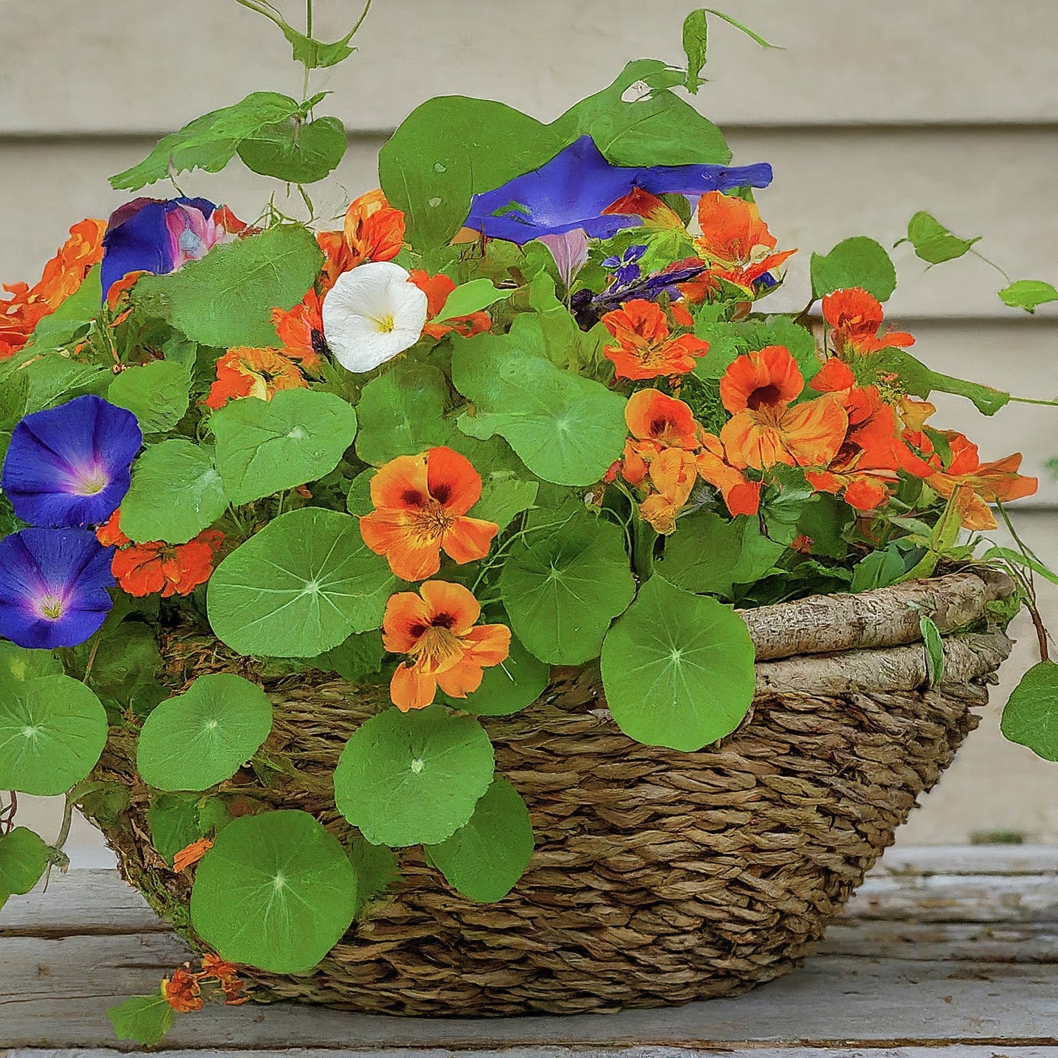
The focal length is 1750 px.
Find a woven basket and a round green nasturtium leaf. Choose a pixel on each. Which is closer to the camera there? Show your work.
Woven basket: at (642, 817), depth ≈ 76.4 cm
Round green nasturtium leaf: at (299, 587), depth ≈ 69.4 cm
Compare the depths: 69.4 < 76.4
Closer to the camera: round green nasturtium leaf
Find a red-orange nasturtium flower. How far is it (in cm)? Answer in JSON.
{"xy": [426, 513], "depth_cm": 66.6}
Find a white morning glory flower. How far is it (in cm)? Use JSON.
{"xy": [372, 315], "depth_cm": 71.1}
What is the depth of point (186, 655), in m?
0.765
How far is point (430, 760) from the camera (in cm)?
69.5
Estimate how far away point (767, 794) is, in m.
0.775
